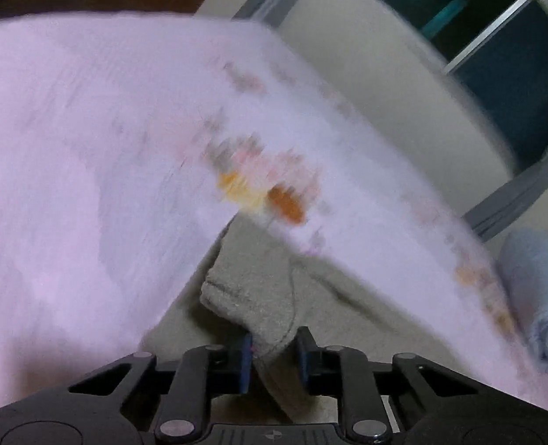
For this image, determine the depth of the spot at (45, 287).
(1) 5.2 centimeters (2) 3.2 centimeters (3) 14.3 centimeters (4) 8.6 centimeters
(3) 14.3 centimeters
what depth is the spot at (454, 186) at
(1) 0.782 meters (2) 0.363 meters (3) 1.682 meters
(3) 1.682 meters
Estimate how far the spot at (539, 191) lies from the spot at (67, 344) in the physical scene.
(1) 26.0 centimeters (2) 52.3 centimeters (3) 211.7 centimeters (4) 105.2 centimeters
(3) 211.7 centimeters
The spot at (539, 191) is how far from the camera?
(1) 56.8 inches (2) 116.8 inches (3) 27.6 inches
(1) 56.8 inches
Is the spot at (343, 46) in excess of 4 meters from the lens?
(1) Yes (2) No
(2) No
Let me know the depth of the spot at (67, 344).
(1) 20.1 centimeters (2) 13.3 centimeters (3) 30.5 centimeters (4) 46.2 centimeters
(2) 13.3 centimeters
